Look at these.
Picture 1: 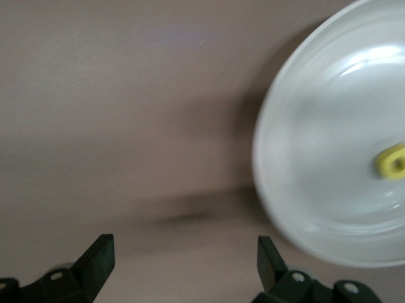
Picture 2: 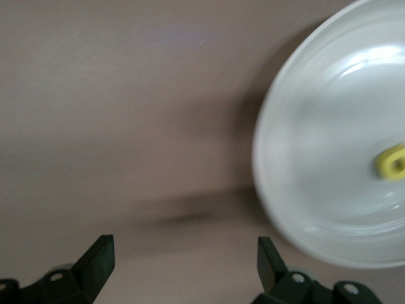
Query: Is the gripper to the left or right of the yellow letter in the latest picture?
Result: left
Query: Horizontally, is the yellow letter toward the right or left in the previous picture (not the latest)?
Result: right
